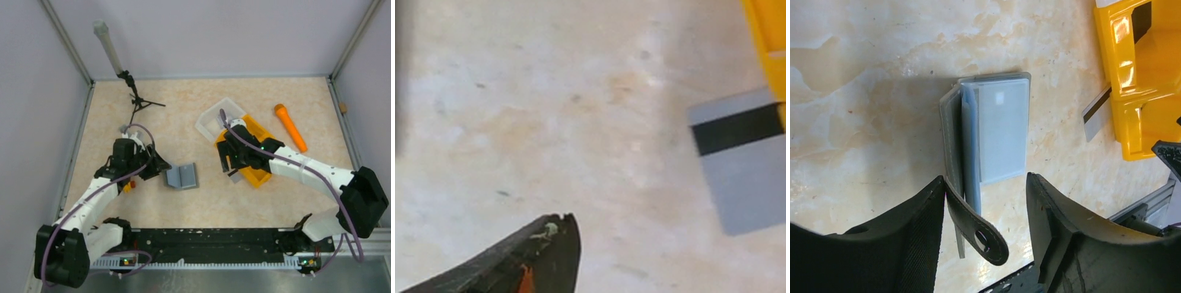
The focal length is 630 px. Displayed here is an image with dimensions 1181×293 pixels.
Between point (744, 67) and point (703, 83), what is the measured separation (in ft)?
0.054

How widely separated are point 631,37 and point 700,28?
0.026 m

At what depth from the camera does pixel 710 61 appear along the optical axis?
0.230m

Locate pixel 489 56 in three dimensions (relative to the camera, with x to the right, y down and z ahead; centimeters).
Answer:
(-3.6, -3.4, 25.2)

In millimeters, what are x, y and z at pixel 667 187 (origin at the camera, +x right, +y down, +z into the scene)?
(30, 16, 247)

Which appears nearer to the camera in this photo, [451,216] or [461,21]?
[461,21]

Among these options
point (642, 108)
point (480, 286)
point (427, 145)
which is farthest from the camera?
point (427, 145)

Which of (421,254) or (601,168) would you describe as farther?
(421,254)

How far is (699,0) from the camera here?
0.226 m

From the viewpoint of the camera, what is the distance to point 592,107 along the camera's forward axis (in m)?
0.247

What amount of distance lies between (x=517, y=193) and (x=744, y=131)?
0.309 ft

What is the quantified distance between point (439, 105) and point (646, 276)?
105 millimetres

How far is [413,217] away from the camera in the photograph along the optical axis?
279 mm

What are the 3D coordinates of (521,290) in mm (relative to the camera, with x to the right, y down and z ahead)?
(-12, 26, 119)

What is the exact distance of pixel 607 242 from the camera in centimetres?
26.0

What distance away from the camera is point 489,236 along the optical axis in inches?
10.73

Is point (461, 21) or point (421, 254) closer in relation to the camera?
point (461, 21)

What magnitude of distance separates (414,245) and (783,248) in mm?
152

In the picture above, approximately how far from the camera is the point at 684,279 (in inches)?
10.06

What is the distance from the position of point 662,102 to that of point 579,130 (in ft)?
0.113

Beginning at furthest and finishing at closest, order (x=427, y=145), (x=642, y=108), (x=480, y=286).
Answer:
(x=427, y=145)
(x=642, y=108)
(x=480, y=286)

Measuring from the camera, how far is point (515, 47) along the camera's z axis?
0.815 feet

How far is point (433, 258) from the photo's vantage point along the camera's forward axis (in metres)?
0.282
